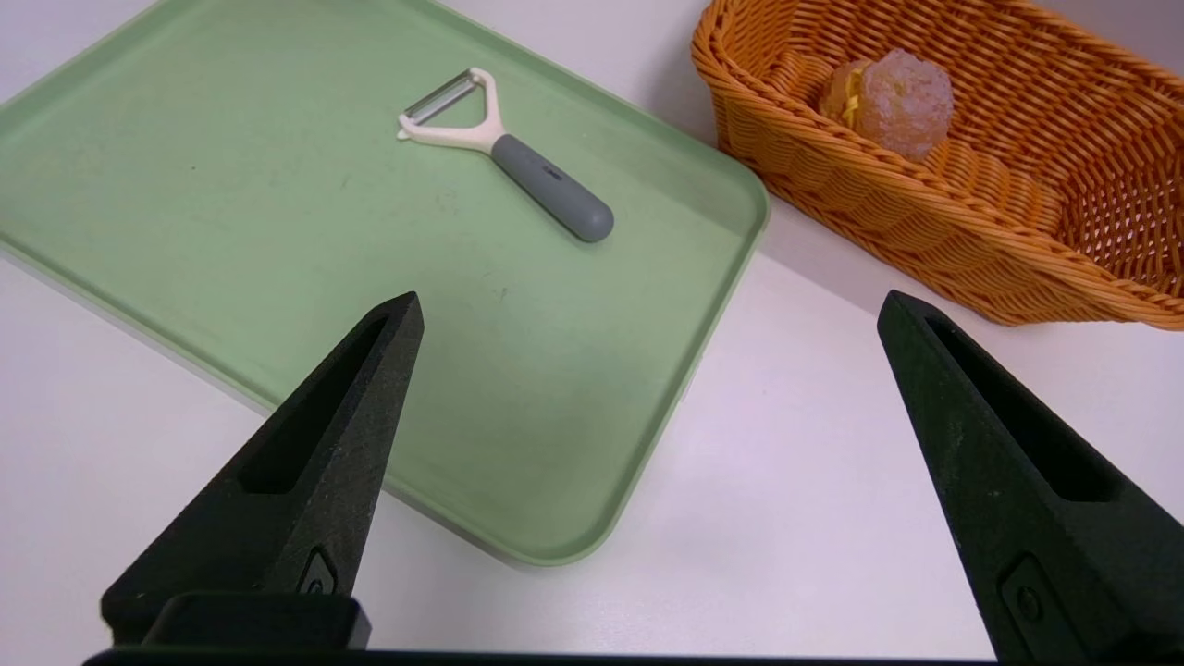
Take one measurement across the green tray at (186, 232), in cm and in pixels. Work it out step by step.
Physical size ≈ 38.5 cm
Edge pixels: (67, 62), (684, 394)
Size in pixels = √((684 - 67)² + (394 - 62)²) = 701 px
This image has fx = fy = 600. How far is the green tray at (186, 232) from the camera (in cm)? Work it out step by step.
Distance from the camera = focal length · physical size / size in pixels = 600 · 38.5 / 701 = 33.0 cm
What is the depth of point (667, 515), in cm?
29.0
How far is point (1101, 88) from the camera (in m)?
0.373
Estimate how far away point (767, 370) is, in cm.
33.2
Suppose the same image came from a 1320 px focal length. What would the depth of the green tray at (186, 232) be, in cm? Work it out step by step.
Distance from the camera = focal length · physical size / size in pixels = 1320 · 38.5 / 701 = 72.5 cm
